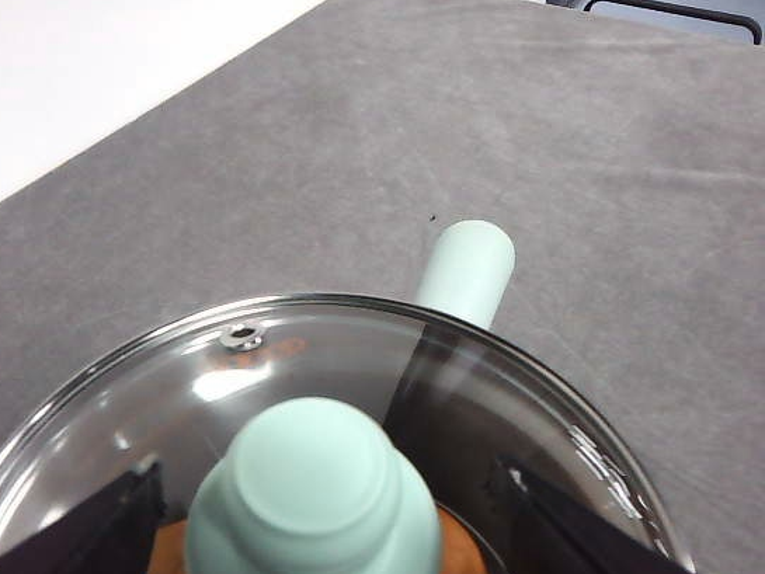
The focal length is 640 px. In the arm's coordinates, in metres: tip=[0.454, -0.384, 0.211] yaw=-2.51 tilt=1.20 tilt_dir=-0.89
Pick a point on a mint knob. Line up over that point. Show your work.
Mint knob: pixel (315, 528)
Where the gripper would land: (331, 477)
Gap right in the image ≈ -0.001 m
Gap up in the image ≈ -0.017 m
Image right, in the arm's axes = (cos(yaw), sin(yaw)) = (cos(-2.51), sin(-2.51)) = (-0.807, -0.590)
Image up, in the arm's axes = (-sin(yaw), cos(yaw)) = (0.590, -0.807)
Move = gap right × image right + gap up × image up = -0.001 × (-0.807, -0.590) + (-0.017) × (0.590, -0.807) = (-0.009, 0.014) m
Goal = tip + move = (0.454, -0.384) + (-0.009, 0.014) = (0.445, -0.370) m
Length of the move = √((-0.009)² + 0.014²) = 0.017 m
Lined up before the move (within 0.02 m)? 0.017 < 0.02, so yes
